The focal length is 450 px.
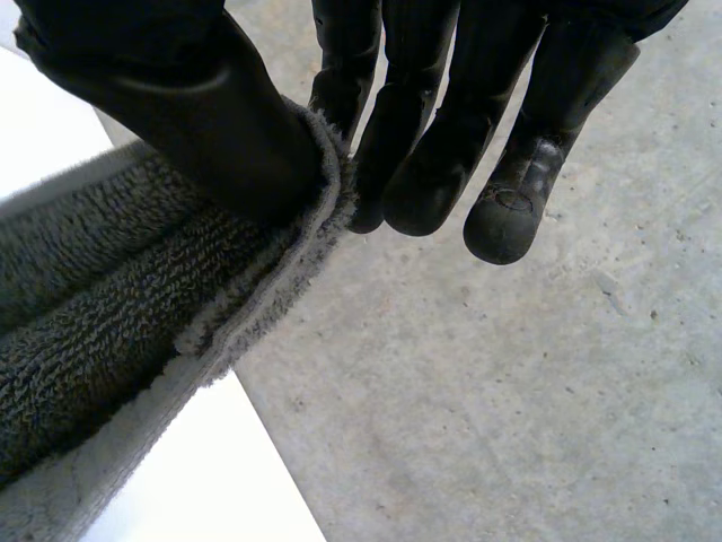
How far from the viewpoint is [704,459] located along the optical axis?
0.575 metres

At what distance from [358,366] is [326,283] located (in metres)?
0.143

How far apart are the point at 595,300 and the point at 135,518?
2.111 ft

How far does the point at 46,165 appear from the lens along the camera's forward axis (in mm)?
703

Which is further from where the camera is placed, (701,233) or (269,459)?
(269,459)

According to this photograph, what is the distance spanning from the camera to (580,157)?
0.637 metres

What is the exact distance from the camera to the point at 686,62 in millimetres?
603

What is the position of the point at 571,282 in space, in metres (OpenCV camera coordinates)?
(0.306, 0.022, 0.633)

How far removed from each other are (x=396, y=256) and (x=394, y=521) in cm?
40.9

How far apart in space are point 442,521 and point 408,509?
5.2 cm

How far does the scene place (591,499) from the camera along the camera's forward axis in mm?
609

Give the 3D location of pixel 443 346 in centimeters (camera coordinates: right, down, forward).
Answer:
(13.2, 12.0, 67.8)

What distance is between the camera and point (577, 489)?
61.5 centimetres

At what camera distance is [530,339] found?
64.4 cm

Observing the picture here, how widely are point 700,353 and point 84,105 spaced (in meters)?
1.112

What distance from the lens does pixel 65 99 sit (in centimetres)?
82.1

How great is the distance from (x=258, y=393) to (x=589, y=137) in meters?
0.654

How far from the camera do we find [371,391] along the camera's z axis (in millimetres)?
704

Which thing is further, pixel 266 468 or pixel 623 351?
pixel 266 468

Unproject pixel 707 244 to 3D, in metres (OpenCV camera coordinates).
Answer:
(0.467, -0.030, 0.586)

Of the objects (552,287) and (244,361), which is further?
(244,361)
